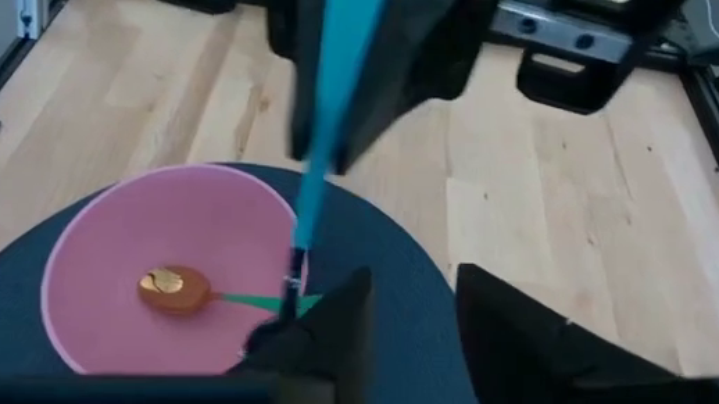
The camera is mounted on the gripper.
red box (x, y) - red box not visible
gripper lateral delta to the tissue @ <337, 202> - no tissue in view
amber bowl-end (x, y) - <174, 288>
